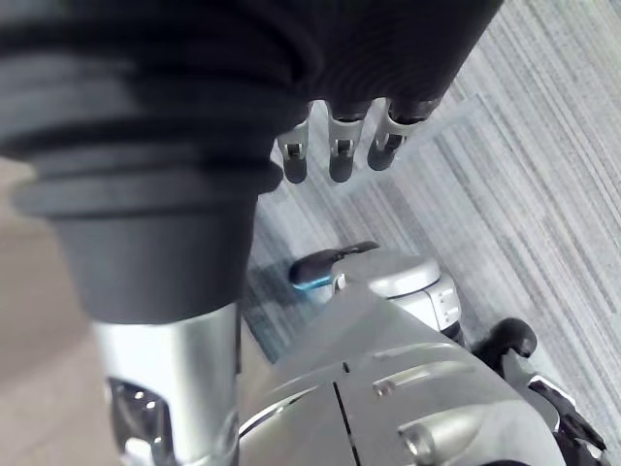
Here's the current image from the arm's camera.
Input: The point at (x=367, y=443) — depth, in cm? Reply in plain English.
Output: Seen from the camera, the point at (x=367, y=443) lies at a depth of 10.7 cm.
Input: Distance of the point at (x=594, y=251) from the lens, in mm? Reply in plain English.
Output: The distance between the lens and the point at (x=594, y=251) is 532 mm.
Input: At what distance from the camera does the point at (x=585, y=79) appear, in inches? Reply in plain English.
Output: The z-distance from the camera to the point at (x=585, y=79) is 20.4 in.
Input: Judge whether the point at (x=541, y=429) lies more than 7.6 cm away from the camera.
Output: Yes.
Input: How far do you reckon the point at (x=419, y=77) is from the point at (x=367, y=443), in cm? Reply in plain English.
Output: A string stretched from the point at (x=419, y=77) to the point at (x=367, y=443) would measure 12.5 cm.
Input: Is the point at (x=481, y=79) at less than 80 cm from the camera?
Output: Yes.
